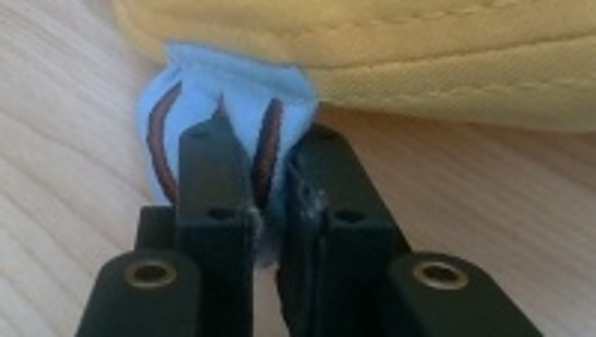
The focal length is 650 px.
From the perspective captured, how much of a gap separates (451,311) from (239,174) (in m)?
0.034

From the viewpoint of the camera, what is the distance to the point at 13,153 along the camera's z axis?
0.171 meters

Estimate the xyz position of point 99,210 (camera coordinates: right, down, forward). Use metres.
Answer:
(-0.053, 0.011, 0.166)

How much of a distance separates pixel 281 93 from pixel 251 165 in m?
0.012

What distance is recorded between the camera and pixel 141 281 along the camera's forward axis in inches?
2.80

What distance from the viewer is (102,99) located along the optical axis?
7.16 inches

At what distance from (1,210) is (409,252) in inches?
4.85

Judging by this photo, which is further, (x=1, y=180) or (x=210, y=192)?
(x=1, y=180)

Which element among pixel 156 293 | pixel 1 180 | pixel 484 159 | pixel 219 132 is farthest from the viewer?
pixel 484 159

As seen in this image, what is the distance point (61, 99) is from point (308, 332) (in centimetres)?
12.6

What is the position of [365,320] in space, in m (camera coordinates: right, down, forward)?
(0.008, 0.019, 0.083)

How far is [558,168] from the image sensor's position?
188 mm

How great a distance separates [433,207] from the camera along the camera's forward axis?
17.9 centimetres

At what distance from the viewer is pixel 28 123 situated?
17.6 cm

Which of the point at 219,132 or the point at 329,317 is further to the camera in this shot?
the point at 219,132

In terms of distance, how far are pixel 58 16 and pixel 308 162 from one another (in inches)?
5.29

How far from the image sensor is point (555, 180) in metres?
0.187

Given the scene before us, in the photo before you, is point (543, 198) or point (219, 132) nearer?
point (219, 132)

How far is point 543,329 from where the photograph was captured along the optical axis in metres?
0.167

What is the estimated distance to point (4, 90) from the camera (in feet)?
0.589

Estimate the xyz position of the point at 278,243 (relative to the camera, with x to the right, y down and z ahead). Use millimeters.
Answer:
(-3, 11, 102)

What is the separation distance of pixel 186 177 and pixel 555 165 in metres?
0.132

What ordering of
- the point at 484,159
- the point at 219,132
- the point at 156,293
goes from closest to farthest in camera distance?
the point at 156,293 < the point at 219,132 < the point at 484,159
